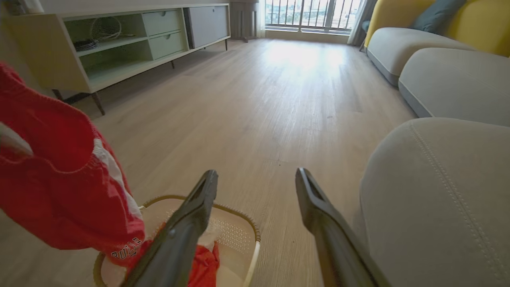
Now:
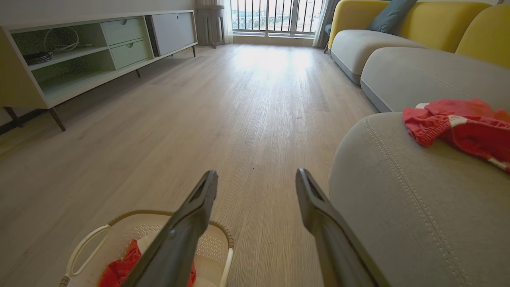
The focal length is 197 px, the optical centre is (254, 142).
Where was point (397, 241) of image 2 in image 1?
[441, 256]
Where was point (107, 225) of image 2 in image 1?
[143, 206]
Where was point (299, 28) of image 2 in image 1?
[334, 25]
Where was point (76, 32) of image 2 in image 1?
[119, 21]
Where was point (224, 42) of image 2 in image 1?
[256, 36]
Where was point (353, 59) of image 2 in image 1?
[392, 59]
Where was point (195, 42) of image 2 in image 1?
[228, 36]
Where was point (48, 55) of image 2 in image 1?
[93, 42]
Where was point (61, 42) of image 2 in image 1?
[106, 32]
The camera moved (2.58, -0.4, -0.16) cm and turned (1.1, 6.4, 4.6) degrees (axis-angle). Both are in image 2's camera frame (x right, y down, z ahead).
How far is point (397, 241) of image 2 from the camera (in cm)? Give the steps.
Same point in image 1: (441, 256)
Lens distortion: too large to triangulate
Depth ~ 26.7 cm
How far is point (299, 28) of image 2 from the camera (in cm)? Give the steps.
Same point in image 1: (334, 25)
Lens distortion: small
Corrected for the turn = (334, 25) rotated by (-1.1, -6.4, -4.6) degrees = (300, 29)
Shift in x = 300 - 299 = 1 px, too small to triangulate
Depth ~ 344.5 cm
